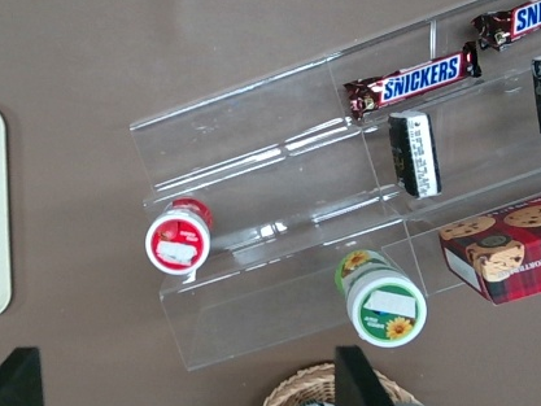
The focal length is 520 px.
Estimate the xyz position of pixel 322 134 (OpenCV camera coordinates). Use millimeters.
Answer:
(56, -75, 566)

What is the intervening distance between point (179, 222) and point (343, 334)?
0.933ft

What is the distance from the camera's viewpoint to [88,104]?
1.831 feet

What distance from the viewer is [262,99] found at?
21.96 inches

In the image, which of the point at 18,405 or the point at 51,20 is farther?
the point at 51,20

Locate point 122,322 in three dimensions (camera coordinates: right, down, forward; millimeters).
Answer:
(-176, 142, 608)

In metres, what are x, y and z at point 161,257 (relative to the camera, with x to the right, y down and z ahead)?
(-0.091, 0.045, 0.426)

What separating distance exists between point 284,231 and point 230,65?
19.5 cm

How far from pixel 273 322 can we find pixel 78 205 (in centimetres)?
26.0

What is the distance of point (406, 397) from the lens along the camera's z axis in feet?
1.955

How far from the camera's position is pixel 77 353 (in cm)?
61.4

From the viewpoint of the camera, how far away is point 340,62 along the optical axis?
1.814 ft

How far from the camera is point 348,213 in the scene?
0.584 meters

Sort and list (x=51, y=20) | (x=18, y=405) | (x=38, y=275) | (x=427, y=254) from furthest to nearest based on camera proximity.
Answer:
(x=38, y=275), (x=51, y=20), (x=427, y=254), (x=18, y=405)

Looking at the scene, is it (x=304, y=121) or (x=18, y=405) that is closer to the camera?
(x=18, y=405)

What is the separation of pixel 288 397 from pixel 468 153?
0.337 metres

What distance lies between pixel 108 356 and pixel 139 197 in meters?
0.198

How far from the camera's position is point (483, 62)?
1.818ft

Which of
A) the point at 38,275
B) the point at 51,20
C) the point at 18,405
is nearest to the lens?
the point at 18,405

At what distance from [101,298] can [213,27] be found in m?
0.338

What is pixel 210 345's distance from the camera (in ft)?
1.655

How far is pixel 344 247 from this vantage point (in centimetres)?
50.9

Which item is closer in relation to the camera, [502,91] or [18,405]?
[18,405]
